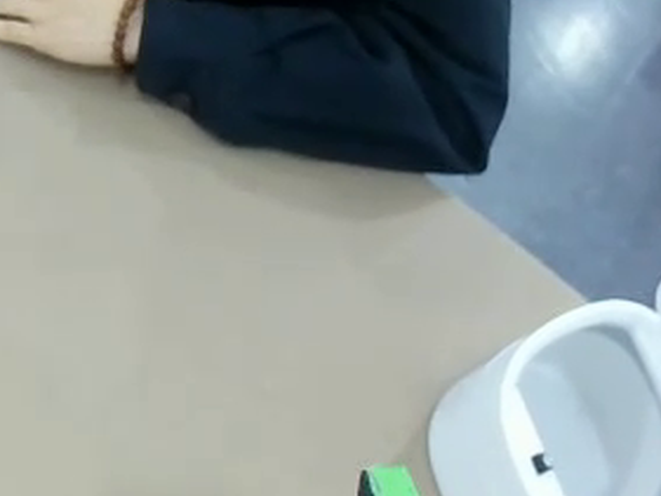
If you measured straight from pixel (x=201, y=236) to pixel (x=309, y=196) with a ruler, what would you get?
83mm
Depth reading at pixel (x=650, y=62)?
1905mm
How far is pixel (x=422, y=297) from where the picture was taken?
601mm
